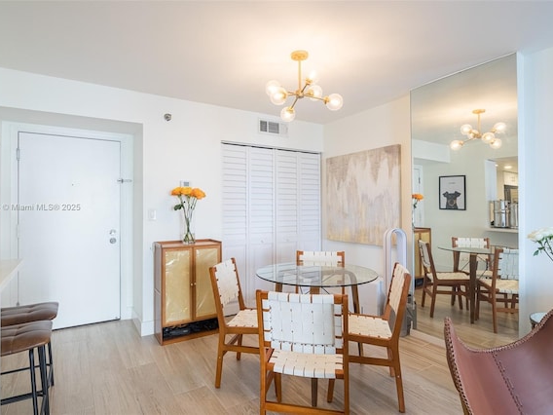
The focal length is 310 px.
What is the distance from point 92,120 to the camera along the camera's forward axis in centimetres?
299

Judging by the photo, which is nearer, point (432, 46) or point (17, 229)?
point (432, 46)

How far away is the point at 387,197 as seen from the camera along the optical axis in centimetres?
359

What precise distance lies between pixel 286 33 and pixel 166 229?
7.36 feet

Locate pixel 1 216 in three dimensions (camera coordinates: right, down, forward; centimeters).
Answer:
(-271, 9, 297)

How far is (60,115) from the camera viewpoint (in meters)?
2.83

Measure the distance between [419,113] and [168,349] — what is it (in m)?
3.31

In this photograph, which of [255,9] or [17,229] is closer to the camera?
[255,9]

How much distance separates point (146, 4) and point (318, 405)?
8.91 feet

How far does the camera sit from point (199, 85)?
300 cm

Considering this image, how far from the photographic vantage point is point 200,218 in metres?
3.52

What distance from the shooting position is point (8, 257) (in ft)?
9.86

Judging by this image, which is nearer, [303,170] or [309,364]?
[309,364]

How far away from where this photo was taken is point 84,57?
7.92ft

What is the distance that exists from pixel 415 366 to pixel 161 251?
2.44 meters

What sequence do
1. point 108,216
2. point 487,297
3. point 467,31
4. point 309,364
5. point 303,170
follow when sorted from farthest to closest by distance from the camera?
1. point 303,170
2. point 108,216
3. point 487,297
4. point 467,31
5. point 309,364

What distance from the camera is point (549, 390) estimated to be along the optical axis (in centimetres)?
136

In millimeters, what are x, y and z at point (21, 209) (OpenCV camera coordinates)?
(-2593, 25, 3075)

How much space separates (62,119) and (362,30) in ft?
9.21

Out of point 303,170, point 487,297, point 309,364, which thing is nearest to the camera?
point 309,364

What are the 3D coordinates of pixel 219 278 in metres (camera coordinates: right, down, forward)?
(-0.43, 0.54, 2.35)

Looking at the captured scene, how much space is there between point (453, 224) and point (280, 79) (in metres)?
2.07

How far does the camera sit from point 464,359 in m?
1.23
